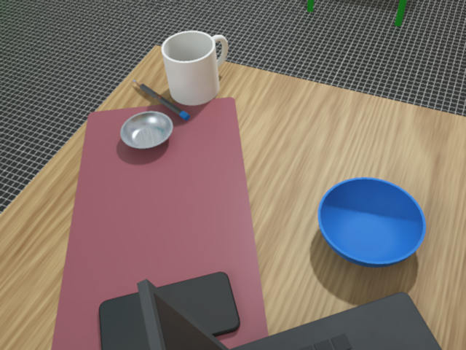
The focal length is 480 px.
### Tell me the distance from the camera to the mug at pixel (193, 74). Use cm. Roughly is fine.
about 72 cm

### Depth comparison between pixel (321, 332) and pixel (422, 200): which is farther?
pixel (422, 200)

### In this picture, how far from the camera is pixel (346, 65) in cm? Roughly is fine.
about 184 cm

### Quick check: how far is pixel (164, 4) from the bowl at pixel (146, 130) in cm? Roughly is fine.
about 167 cm

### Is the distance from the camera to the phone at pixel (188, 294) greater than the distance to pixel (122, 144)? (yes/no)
no

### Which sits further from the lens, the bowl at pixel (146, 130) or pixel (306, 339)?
the bowl at pixel (146, 130)

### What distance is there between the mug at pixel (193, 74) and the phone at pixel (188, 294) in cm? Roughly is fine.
about 34 cm

